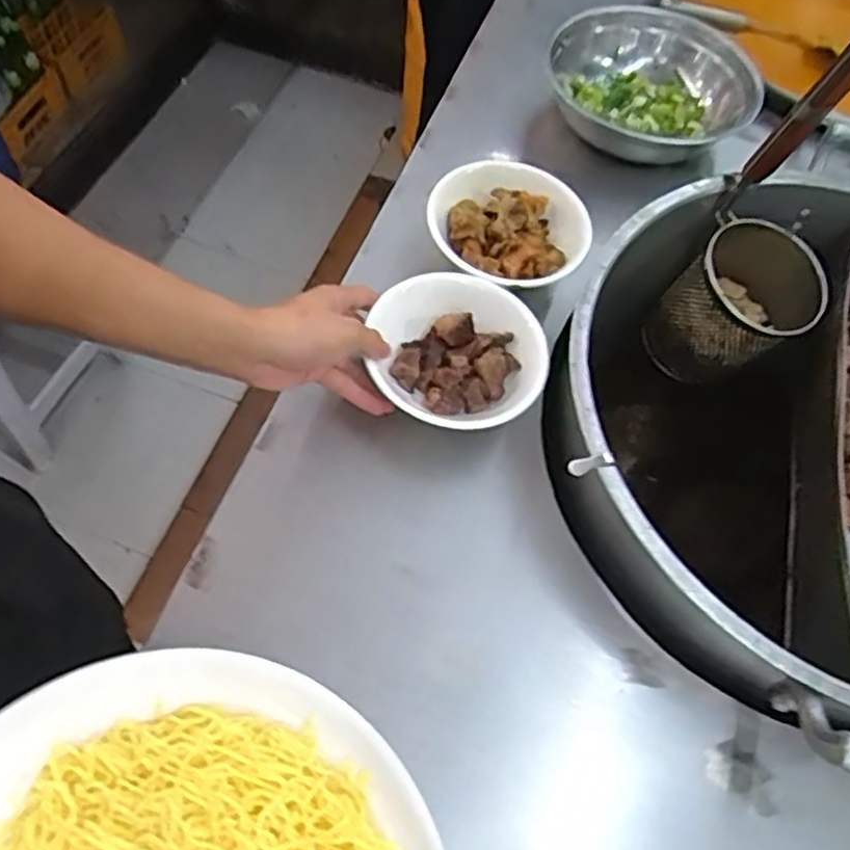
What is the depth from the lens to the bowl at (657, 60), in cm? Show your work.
Opposite edges: (550, 85), (763, 85)
True size parallel to the image plane ≈ 23.1 cm
Size in pixels = 763 - 550 = 213 px
Focal length ≈ 730 px
Distance from the camera = focal length × true size / size in pixels = 730 × 23.1 / 213 = 79.2 cm
